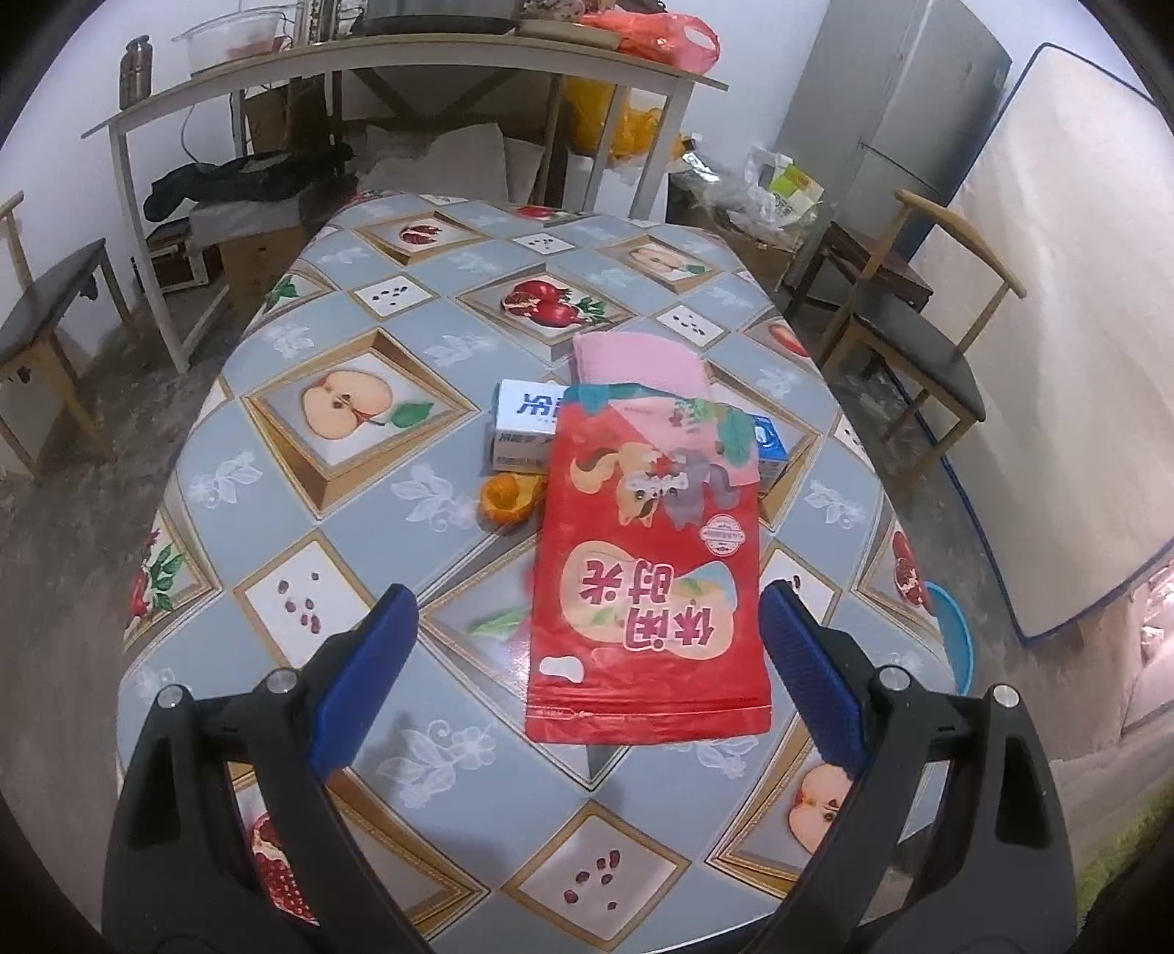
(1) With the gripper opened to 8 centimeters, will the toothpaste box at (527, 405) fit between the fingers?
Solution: Yes
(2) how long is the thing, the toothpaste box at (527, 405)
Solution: 5.7 centimeters
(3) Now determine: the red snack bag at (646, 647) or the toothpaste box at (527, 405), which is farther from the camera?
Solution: The toothpaste box
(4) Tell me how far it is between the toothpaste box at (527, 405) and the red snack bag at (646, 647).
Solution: 15.7 centimeters
